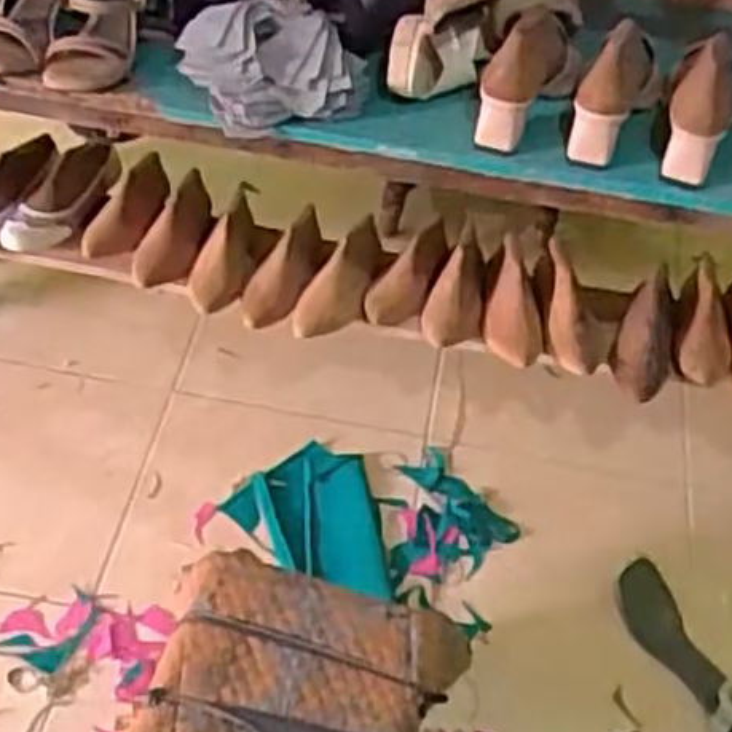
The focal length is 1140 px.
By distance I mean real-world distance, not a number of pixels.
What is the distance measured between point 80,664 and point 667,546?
852mm

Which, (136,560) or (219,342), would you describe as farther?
(219,342)

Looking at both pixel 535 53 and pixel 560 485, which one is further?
pixel 560 485

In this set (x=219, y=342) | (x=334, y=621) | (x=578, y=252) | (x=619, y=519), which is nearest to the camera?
(x=334, y=621)

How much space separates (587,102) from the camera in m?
1.24

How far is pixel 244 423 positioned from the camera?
69.57 inches

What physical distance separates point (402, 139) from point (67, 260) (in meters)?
0.61

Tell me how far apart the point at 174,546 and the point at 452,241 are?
1.951 ft

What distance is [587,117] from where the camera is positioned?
48.01 inches

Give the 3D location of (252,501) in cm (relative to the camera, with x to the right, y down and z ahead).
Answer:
(-16.5, 19.7, 164.7)

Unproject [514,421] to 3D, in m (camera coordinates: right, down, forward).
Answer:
(0.234, 0.089, 1.805)

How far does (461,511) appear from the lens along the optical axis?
5.556 ft

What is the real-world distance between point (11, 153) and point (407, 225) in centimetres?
74.1

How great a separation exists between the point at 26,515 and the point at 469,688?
0.67 metres

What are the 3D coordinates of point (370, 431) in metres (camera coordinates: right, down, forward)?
(0.007, 0.102, 1.776)

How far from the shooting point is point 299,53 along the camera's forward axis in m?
1.24

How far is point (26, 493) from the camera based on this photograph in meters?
1.67

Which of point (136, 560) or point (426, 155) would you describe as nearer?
point (426, 155)

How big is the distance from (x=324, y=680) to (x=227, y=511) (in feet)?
1.65

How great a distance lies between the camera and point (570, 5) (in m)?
1.34

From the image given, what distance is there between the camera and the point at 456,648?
1.23m

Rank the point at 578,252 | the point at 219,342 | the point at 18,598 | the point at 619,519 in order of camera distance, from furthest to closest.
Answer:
the point at 578,252 > the point at 219,342 > the point at 619,519 > the point at 18,598

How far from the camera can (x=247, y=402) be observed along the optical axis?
1802 mm
